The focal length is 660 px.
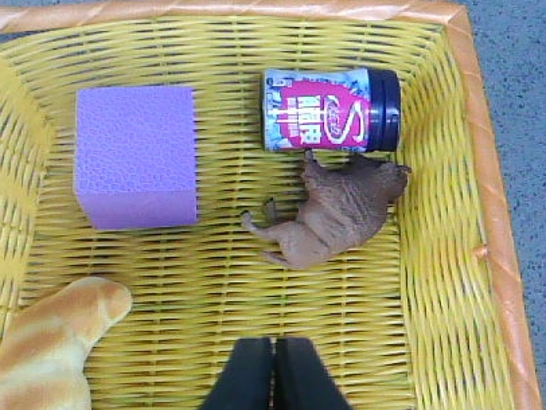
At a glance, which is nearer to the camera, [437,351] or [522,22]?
[437,351]

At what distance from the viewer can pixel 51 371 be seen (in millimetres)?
316

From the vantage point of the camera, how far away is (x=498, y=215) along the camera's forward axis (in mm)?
330

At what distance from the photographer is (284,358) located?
0.335 ft

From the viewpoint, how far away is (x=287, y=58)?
0.405 meters

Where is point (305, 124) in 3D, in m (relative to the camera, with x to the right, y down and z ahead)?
(0.019, -0.046, 0.377)

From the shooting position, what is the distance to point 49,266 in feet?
1.233

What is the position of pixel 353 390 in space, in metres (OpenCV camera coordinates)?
(0.043, 0.099, 0.350)

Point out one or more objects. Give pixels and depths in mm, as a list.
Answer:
- yellow basket (459, 268): 339 mm

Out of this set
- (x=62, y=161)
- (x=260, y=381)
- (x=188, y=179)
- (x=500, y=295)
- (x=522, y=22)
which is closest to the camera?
(x=260, y=381)

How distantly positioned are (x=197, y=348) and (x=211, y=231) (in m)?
0.069

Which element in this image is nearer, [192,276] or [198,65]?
[192,276]

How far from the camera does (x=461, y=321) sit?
329 millimetres

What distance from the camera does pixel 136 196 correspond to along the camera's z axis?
0.339 m

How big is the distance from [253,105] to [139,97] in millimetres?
87

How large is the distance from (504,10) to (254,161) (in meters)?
0.212

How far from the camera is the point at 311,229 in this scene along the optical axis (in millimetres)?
365

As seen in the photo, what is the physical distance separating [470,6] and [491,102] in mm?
80
